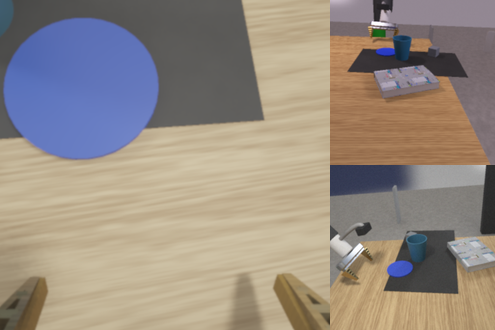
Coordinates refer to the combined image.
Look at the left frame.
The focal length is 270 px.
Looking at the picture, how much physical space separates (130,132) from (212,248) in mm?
80

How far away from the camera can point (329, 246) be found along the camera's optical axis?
0.16 metres

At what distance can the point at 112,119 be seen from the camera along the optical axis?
0.515ft

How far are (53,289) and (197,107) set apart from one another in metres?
0.13

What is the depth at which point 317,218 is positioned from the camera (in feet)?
0.54

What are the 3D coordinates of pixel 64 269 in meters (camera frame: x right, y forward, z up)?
(-0.054, 0.142, -0.056)

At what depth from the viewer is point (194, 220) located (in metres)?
0.15

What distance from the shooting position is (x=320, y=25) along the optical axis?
192 mm

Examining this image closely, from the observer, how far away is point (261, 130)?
6.75 inches

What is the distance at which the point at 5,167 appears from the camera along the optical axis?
14.9 centimetres

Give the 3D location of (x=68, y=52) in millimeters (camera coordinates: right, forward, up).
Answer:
(-59, 163, 69)

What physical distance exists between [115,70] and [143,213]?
0.09 metres

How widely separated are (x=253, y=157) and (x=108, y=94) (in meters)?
0.09

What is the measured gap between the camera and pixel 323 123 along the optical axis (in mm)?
177
